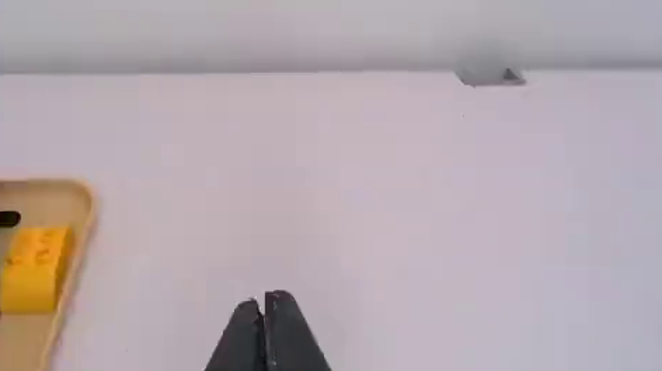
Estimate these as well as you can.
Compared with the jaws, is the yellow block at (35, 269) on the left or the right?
left
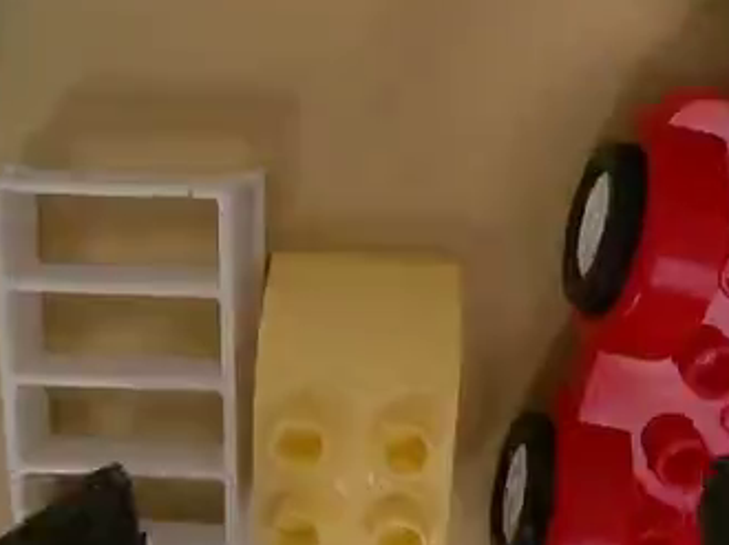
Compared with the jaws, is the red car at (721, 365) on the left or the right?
right
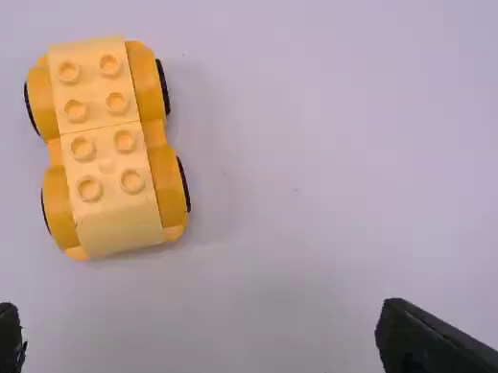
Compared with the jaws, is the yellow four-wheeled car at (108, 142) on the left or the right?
left
